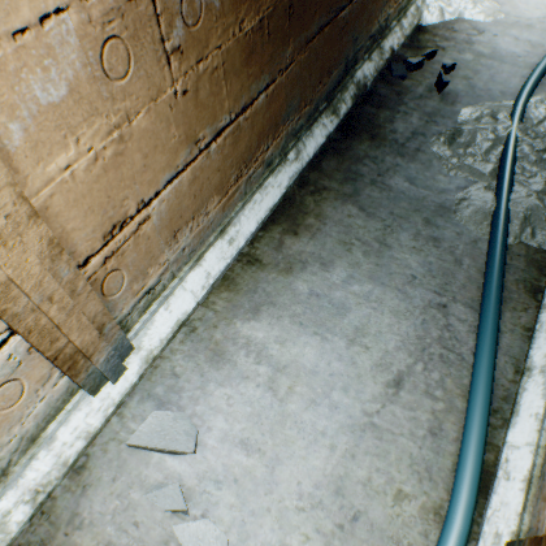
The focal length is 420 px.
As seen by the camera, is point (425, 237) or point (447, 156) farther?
point (447, 156)

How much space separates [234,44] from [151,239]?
847 mm

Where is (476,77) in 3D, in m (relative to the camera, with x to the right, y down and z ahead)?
(1.58, -1.48, 3.29)

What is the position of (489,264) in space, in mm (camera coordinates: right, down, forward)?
(1118, -37, 2085)

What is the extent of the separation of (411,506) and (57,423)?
1.40 meters

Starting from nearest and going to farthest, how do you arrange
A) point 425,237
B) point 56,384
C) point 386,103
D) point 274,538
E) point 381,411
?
point 274,538 → point 56,384 → point 381,411 → point 425,237 → point 386,103

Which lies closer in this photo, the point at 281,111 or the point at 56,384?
the point at 56,384

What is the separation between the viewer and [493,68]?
3364mm

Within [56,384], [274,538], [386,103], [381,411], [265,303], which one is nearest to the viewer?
[274,538]

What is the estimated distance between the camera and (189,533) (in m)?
1.44

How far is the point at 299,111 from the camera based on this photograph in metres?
2.55

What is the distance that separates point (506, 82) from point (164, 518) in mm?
3659

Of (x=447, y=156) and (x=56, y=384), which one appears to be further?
(x=447, y=156)

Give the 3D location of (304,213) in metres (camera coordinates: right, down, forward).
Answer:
(0.19, -0.33, 2.47)

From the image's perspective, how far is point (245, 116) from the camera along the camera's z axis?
205cm

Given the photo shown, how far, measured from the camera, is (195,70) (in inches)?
64.8

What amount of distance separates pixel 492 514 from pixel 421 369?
2.08ft

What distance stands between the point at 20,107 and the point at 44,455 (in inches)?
47.7

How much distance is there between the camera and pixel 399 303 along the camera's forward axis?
206cm

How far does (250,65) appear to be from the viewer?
1945mm

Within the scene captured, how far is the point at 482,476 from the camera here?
1529 mm

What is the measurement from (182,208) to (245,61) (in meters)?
0.68

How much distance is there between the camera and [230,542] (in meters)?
1.45
